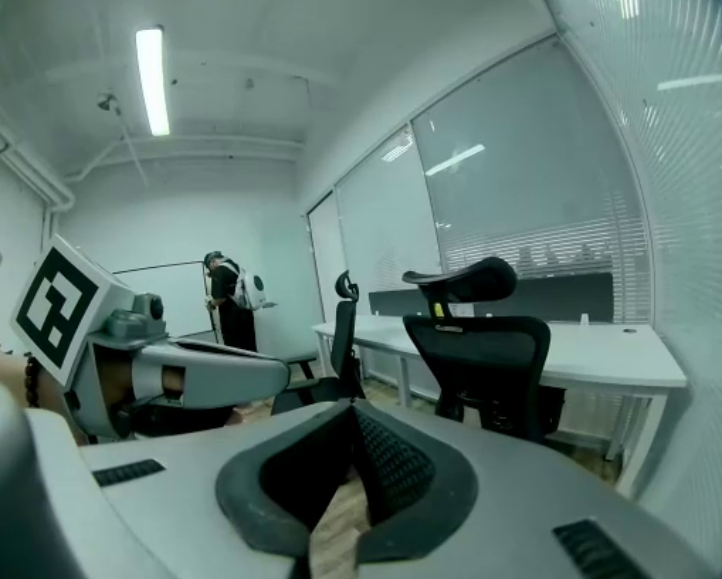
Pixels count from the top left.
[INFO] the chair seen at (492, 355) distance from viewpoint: 579 millimetres
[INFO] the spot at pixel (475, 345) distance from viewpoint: 603 millimetres
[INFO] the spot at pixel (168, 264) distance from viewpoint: 2059 millimetres
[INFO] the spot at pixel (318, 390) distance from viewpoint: 1266 millimetres
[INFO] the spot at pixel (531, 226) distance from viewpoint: 1006 millimetres
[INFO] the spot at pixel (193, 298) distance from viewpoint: 2211 millimetres
